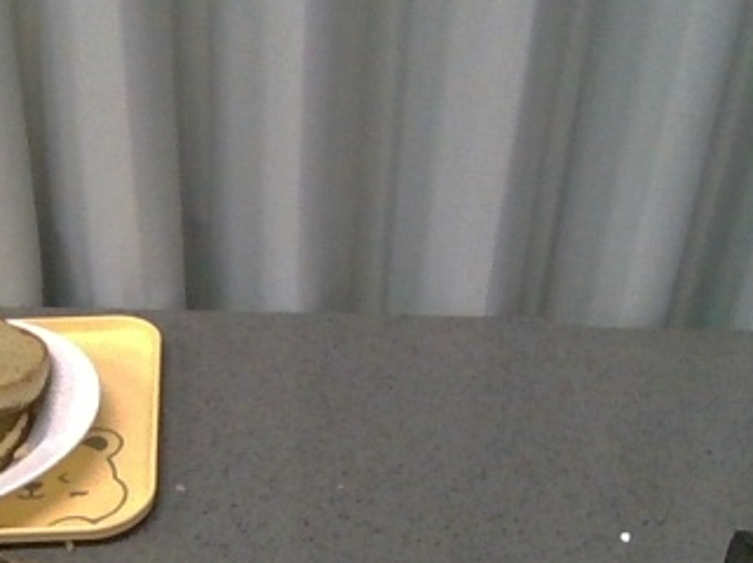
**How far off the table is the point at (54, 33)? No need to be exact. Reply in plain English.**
Relative to the table, the height of the point at (54, 33) is 203 mm.

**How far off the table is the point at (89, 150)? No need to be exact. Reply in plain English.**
Measured up from the table, the point at (89, 150) is at 122 mm.

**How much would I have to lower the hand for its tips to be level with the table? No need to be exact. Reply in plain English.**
To bring its tips level with the table, the hand must descend 269 mm.

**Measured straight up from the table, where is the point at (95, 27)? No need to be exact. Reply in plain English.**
Relative to the table, the height of the point at (95, 27) is 210 mm.

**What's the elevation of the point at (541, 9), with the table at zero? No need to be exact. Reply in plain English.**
The point at (541, 9) is 224 mm above the table.

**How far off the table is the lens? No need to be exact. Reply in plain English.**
The camera is 339 mm above the table.

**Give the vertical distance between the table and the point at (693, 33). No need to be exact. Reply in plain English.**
The point at (693, 33) is 211 mm above the table.

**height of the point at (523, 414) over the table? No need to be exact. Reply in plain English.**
Relative to the table, the height of the point at (523, 414) is 0 mm.

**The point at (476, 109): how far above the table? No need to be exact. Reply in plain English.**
Measured up from the table, the point at (476, 109) is at 155 mm.

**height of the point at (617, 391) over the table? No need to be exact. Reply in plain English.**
Relative to the table, the height of the point at (617, 391) is 0 mm.

